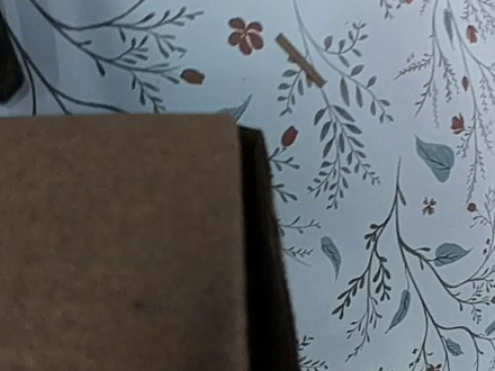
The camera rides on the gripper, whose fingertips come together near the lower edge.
### I'd like to know the vertical offset, gripper frame, from my fingers' line to the cardboard at column 73, row 276. Measure in mm. Just the number. Use signs: + is down.
-46

### Say whether the cardboard at column 73, row 276 is left of the gripper.
yes

